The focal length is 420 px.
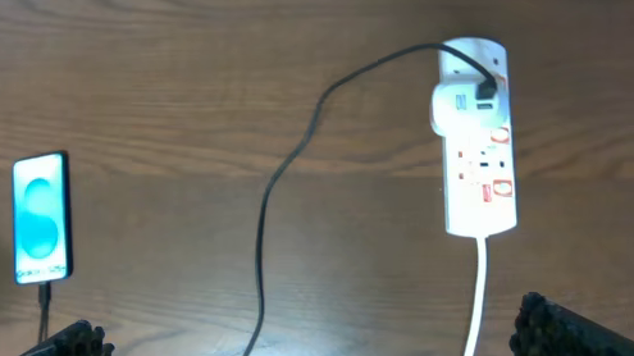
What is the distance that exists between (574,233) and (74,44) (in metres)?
0.635

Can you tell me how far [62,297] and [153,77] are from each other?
293mm

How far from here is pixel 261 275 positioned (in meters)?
0.457

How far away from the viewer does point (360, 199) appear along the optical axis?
459 millimetres

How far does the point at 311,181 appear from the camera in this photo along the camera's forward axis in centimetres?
46.8

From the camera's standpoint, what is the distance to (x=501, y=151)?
428 millimetres

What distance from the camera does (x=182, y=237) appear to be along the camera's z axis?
0.475 meters

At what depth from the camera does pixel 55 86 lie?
0.529 m

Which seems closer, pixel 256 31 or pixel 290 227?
pixel 290 227

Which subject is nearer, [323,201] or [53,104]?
[323,201]

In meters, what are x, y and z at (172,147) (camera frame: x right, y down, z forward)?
(-0.176, -0.036, 0.495)

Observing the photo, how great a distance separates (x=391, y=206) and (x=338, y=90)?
146 mm

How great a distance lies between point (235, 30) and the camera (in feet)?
1.678

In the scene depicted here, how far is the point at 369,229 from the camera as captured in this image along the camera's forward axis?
452mm

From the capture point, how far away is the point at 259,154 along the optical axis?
18.93 inches

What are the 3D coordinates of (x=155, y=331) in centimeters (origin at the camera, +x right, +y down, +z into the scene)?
(-18.6, 17.6, 46.0)

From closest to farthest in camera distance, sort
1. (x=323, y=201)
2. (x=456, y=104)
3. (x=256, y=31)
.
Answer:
(x=456, y=104) → (x=323, y=201) → (x=256, y=31)

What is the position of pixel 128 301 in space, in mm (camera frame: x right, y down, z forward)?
(-221, 145, 470)

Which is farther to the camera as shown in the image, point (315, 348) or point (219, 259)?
point (219, 259)

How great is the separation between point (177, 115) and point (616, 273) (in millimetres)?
500

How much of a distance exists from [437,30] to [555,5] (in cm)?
12.6

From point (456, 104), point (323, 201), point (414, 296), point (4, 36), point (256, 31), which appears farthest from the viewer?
point (4, 36)
